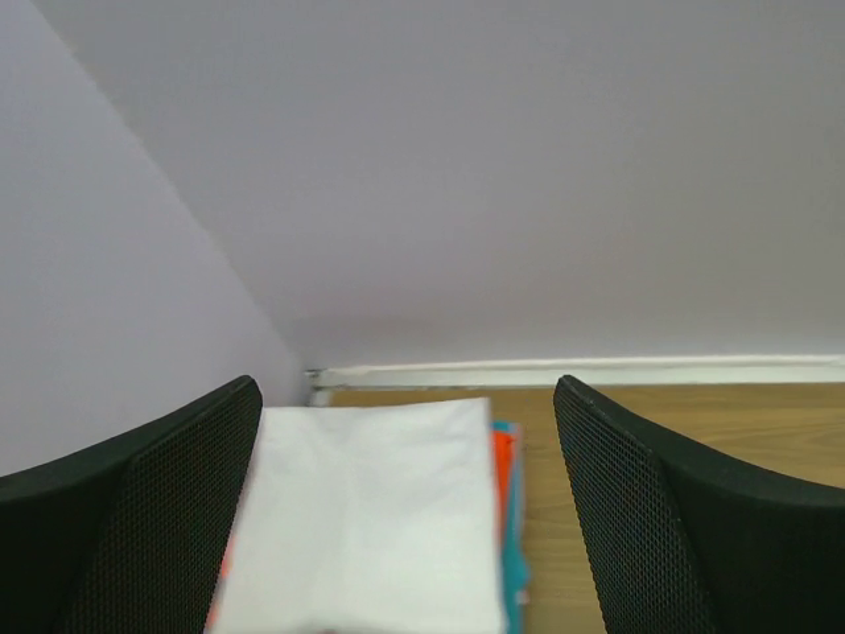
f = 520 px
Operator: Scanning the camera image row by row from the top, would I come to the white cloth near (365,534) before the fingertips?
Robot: no
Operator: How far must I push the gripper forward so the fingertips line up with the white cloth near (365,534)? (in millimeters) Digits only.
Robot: 51
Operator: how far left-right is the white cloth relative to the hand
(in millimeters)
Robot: 41 to the left
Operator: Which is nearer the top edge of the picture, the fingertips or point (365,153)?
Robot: point (365,153)
